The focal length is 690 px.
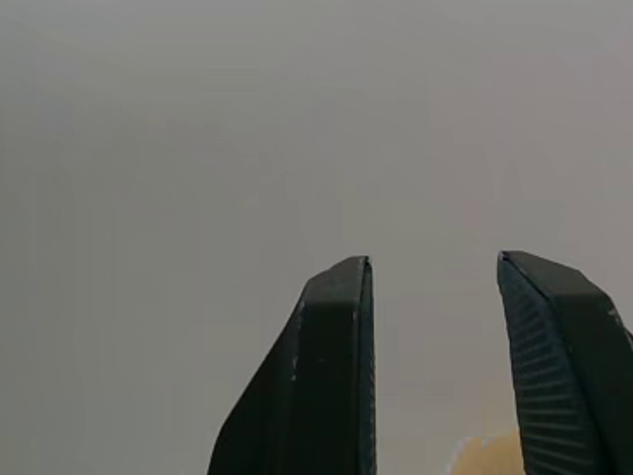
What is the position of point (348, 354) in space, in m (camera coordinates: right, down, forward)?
(0.003, 0.012, 0.073)

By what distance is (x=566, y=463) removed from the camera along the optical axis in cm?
7.0

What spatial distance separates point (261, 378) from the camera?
0.244 feet

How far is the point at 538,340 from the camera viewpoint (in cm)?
7.8

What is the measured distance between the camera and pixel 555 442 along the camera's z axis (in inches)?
2.88

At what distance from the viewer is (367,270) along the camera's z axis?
0.337 ft

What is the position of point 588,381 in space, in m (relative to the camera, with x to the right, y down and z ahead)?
(0.027, 0.014, 0.067)

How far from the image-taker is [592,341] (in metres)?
0.070

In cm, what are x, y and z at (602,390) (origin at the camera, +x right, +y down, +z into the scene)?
(2.8, 1.5, 6.6)

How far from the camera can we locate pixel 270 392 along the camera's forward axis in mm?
72

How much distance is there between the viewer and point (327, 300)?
0.270 ft

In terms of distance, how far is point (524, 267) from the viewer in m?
0.087
